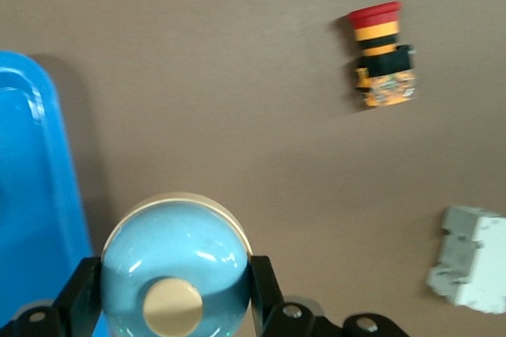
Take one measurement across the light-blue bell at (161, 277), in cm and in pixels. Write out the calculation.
Real size ≈ 5.4 cm
Opposite edges: (102, 275), (248, 281)
Apparent size = √((248 - 102)² + (281 - 275)²) = 146 px
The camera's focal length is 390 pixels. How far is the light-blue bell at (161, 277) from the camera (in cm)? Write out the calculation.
Depth = focal length · real size / apparent size = 390 · 5.4 / 146 = 14.4 cm
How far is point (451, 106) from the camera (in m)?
0.336
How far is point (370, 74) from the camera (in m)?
0.302
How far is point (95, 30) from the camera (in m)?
0.300
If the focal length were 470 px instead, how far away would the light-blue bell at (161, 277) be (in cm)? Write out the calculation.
Depth = focal length · real size / apparent size = 470 · 5.4 / 146 = 17.4 cm
